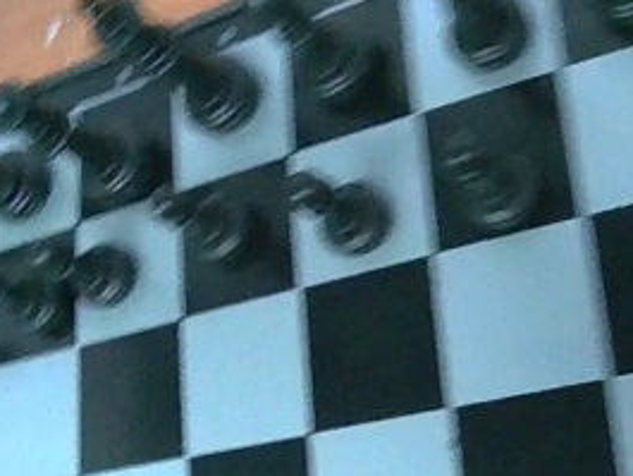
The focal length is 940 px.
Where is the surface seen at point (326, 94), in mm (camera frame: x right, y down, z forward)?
(3, -31, 209)

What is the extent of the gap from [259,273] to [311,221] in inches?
0.65

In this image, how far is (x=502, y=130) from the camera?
18.8 centimetres

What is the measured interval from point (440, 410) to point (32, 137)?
106 mm

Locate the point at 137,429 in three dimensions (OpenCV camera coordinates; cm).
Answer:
(-4.0, 4.3, 21.5)

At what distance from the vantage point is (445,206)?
0.622 feet

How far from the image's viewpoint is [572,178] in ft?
0.581

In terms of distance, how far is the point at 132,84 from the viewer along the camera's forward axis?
247mm

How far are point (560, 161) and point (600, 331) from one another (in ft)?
0.115

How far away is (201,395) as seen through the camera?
0.684ft

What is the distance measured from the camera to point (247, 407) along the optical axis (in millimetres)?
201

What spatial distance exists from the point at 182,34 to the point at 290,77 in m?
0.038

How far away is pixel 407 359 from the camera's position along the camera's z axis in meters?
0.184

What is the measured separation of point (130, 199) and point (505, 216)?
0.099 metres

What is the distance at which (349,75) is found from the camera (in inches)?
8.03

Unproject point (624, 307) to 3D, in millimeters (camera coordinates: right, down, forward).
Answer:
(56, 12, 164)

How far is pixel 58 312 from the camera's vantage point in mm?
235
